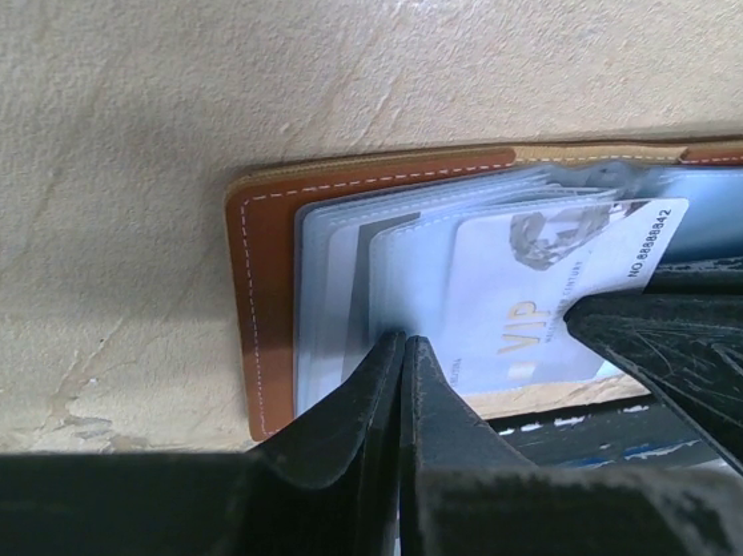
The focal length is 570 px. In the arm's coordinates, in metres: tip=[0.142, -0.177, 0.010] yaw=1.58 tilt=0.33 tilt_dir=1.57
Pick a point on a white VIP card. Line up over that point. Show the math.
White VIP card: at (537, 258)
Going straight down, the gripper lands at: (393, 314)
Error right in the picture ~ 0.033 m
Error up in the picture ~ 0.024 m
Picture right, in the arm's axes = (cos(yaw), sin(yaw)) = (cos(1.58), sin(1.58)) = (-0.009, 1.000)
Picture up, in the arm's axes = (-sin(yaw), cos(yaw)) = (-1.000, -0.009)
Move = error right * picture right + error up * picture up = 0.033 * (-0.009, 1.000) + 0.024 * (-1.000, -0.009) = (-0.024, 0.033) m
Goal = tip + move = (0.142, -0.177) + (-0.024, 0.033) = (0.118, -0.144) m
Distance to move = sqrt((-0.024)**2 + 0.033**2) = 0.041 m
Lined up before the move (within 0.02 m)? 0.041 >= 0.02, so no
